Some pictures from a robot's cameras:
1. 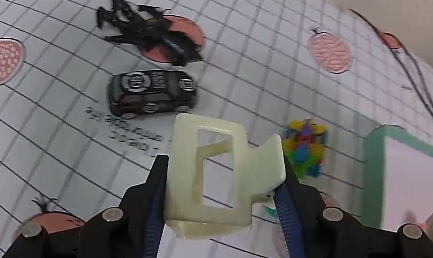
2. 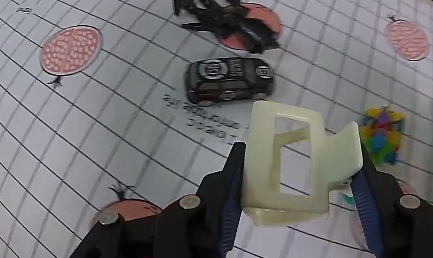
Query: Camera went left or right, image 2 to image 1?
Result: right
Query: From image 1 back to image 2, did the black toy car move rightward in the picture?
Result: yes
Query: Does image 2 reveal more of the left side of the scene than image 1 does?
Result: yes
